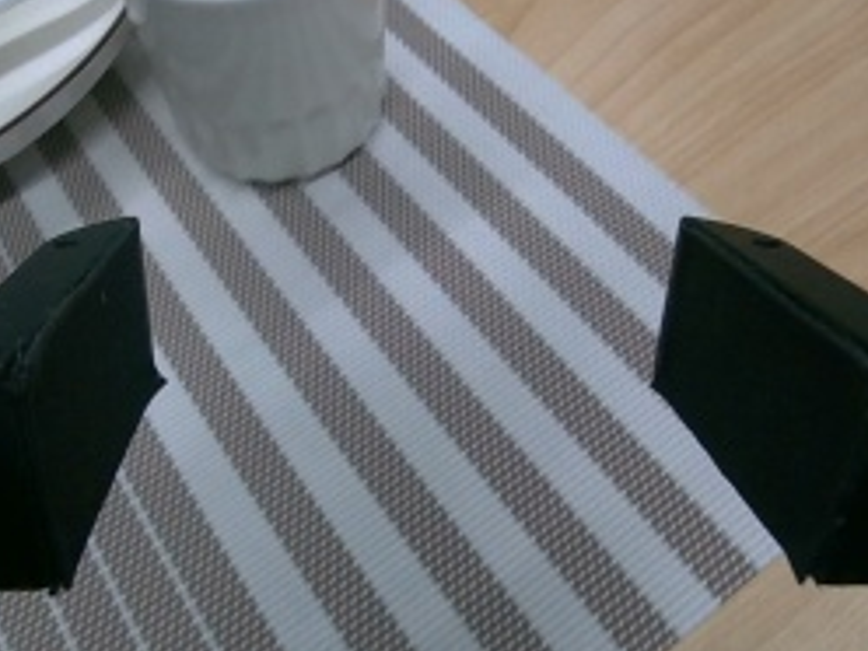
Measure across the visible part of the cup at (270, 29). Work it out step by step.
Physical span ~ 5.9 cm
Opposite edges: (138, 29), (383, 29)
Apparent span = 383 - 138 = 245 px
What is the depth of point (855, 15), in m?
0.234
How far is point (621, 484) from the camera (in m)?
0.170
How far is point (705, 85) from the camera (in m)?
0.225
